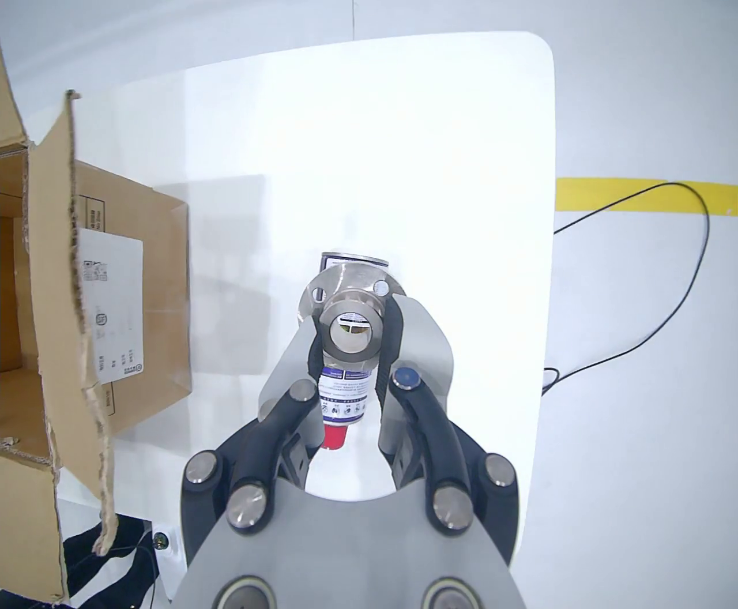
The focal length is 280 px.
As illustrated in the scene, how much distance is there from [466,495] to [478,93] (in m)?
0.355

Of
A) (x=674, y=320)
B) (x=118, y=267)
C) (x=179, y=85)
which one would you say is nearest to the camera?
(x=118, y=267)

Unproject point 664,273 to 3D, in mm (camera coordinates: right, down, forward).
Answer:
(852, -71, 758)

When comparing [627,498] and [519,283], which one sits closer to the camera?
[519,283]

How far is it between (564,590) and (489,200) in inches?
53.28

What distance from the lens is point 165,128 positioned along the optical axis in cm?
32.3

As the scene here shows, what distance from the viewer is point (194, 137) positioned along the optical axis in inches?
12.61

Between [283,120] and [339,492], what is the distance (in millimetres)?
439

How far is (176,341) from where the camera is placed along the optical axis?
0.324 m

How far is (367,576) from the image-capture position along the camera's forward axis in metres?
0.048

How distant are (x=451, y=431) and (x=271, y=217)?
0.304 m

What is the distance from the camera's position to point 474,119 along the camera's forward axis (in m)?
0.288

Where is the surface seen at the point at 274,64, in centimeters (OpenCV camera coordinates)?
(-10.7, -26.5, 30.5)

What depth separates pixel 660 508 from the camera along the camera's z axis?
30.48 inches

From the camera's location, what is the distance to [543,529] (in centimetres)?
83.9

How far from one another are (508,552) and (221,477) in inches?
2.75

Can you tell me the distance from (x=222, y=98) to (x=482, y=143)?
30.1 cm

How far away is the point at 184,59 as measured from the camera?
0.916 meters

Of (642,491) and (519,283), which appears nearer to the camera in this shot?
(519,283)

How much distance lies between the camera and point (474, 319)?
302mm

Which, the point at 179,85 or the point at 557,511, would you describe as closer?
the point at 179,85

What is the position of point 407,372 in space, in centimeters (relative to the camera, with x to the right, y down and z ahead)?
(1.2, 2.3, 8.4)

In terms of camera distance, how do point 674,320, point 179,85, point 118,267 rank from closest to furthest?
point 118,267
point 179,85
point 674,320
